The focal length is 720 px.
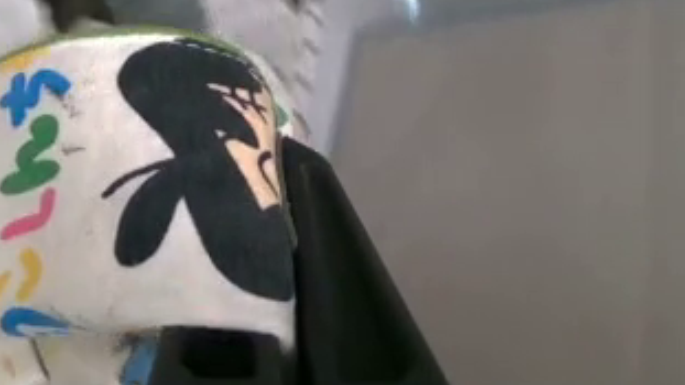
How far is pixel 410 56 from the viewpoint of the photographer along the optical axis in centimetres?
141.8

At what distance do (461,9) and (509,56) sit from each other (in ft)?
0.560

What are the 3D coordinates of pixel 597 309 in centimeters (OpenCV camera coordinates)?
(36.1, 16.9, 112.4)

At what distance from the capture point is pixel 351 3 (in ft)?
5.035

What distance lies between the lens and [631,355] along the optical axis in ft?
3.585

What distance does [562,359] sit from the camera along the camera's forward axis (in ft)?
3.682

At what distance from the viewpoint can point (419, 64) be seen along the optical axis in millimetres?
1400

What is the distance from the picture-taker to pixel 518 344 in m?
1.147

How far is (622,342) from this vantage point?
3.613ft

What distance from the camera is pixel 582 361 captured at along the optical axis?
111.2 centimetres

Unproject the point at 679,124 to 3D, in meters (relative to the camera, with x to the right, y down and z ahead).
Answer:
(0.491, -0.103, 1.168)

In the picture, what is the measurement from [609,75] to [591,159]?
148 mm

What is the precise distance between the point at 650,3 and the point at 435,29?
0.357 meters

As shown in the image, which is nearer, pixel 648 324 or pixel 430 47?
pixel 648 324

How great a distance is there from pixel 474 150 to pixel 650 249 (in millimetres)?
305

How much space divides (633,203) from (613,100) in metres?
0.177

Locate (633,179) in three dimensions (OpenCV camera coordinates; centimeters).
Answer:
(42.6, -2.1, 116.7)

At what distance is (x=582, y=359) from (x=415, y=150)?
1.436ft

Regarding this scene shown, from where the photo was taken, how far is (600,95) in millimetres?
1233
